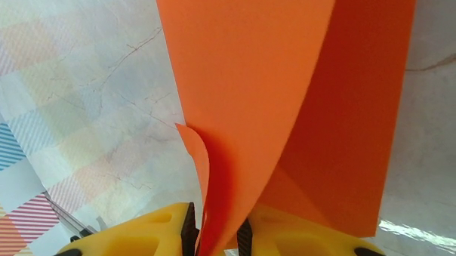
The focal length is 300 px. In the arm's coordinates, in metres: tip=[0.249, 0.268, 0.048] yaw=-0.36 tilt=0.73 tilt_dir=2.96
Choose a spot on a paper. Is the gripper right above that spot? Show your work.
Paper: at (255, 10)
Spot straight below the gripper: (215, 217)
Offset right in the image ≈ -0.011 m (measured parallel to the ground, though from here the point appears right of the landing spot)
Offset up in the image ≈ 0.055 m
Image right, in the arm's axes = (cos(yaw), sin(yaw)) = (cos(-0.36), sin(-0.36)) = (0.936, -0.352)
Image up, in the arm's axes = (-sin(yaw), cos(yaw)) = (0.352, 0.936)
Move = offset right · image right + offset up · image up = -0.011 · (0.936, -0.352) + 0.055 · (0.352, 0.936) = (0.009, 0.055) m
New position = tip + move = (0.249, 0.268) + (0.009, 0.055) = (0.258, 0.323) m
Distance to move = √(0.009² + 0.055²) = 0.056 m
Lined up (within 0.02 m)? 0.056 ≥ 0.02, so no
